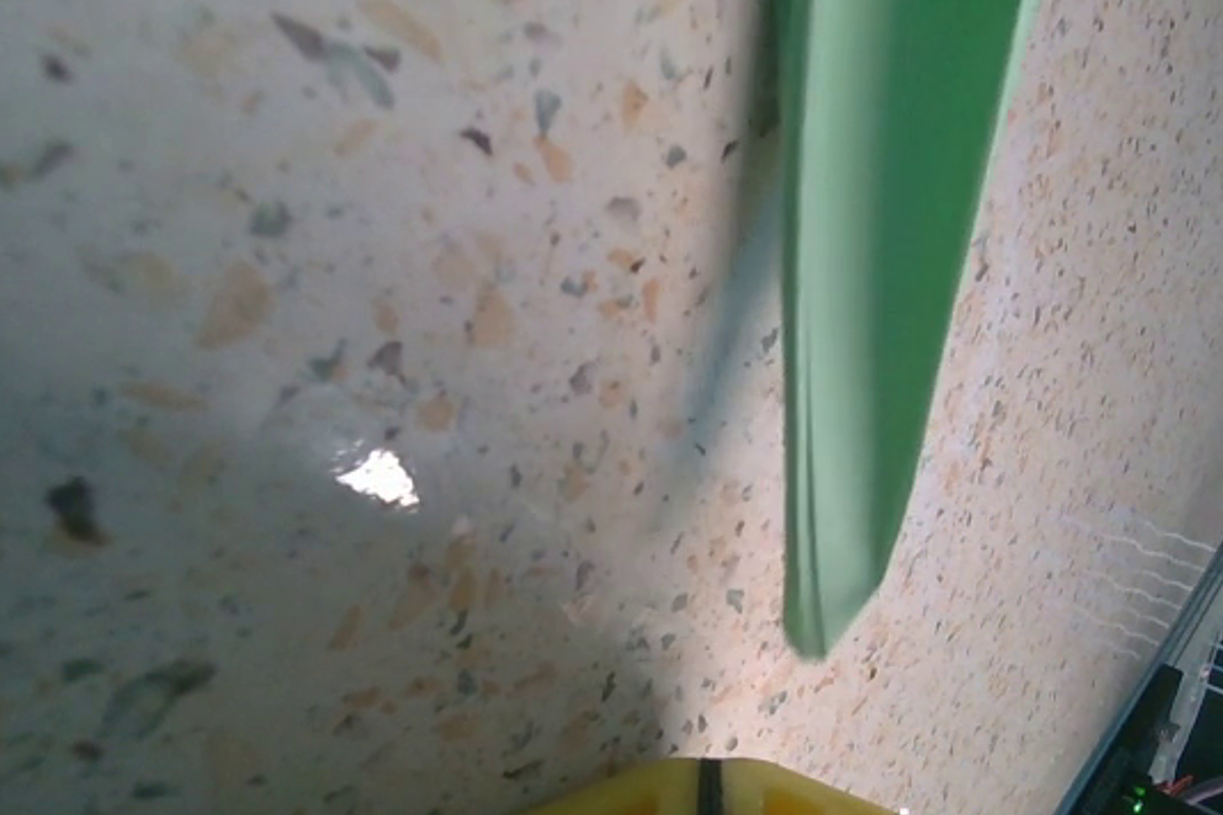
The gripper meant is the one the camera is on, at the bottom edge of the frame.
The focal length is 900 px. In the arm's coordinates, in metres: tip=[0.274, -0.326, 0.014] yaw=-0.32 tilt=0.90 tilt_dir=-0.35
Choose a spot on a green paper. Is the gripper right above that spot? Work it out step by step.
Green paper: at (903, 28)
Spot straight below the gripper: (673, 780)
Offset right in the image: about 0.019 m
Offset up in the image: about 0.073 m
Image right, in the arm's axes = (cos(yaw), sin(yaw)) = (cos(-0.32), sin(-0.32)) = (0.949, -0.315)
Image up, in the arm's axes = (-sin(yaw), cos(yaw)) = (0.315, 0.949)
Move = offset right * image right + offset up * image up = 0.019 * (0.949, -0.315) + 0.073 * (0.315, 0.949) = (0.041, 0.063) m
Target = tip + move = (0.274, -0.326) + (0.041, 0.063) = (0.315, -0.263) m
Distance to move = sqrt(0.041^2 + 0.063^2) = 0.075 m
Lined up (within 0.02 m)? 0.075 >= 0.02, so no
